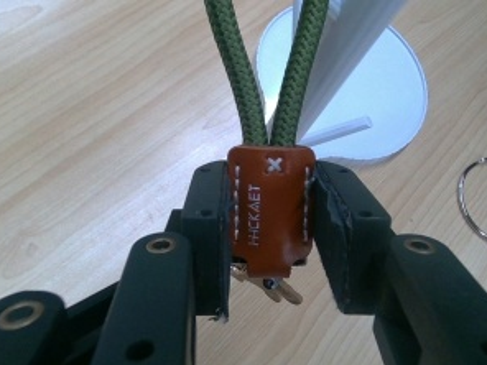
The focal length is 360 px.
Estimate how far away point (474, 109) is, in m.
0.365
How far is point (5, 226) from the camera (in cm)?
24.7
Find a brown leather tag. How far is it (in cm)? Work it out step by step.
Position in the image: (270, 170)
Endpoints: (271, 147), (271, 277)
Apparent span = 277 − 147 = 130 px
Real span ≈ 3.6 cm
Distance = focal length × real span ÷ apparent span = 360 × 3.6 ÷ 130 = 10.0 cm
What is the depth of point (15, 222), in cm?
24.8
